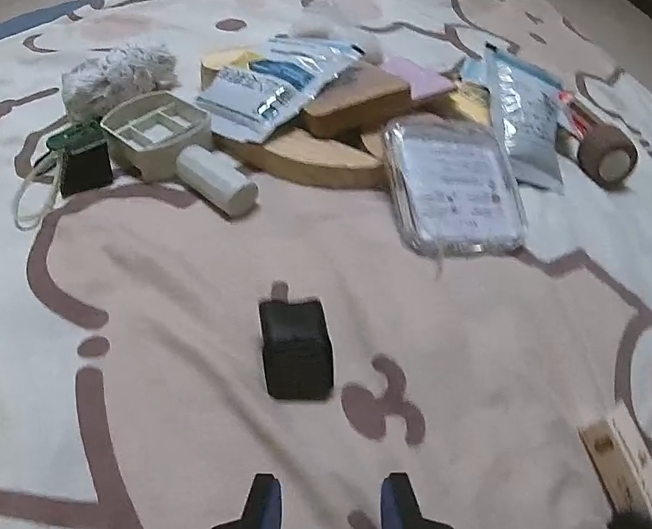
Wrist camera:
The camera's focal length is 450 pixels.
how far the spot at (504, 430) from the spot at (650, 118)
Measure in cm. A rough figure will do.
About 46 cm, straight-line.
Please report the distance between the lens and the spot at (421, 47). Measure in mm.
The spot at (421, 47) sits about 376 mm away.
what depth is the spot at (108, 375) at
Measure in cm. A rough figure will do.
That's 16 cm.
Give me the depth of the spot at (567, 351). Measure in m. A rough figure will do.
0.19 m or so.
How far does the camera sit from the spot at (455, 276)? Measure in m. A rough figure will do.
Somewhere near 0.21 m.
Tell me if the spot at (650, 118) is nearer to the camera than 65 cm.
yes
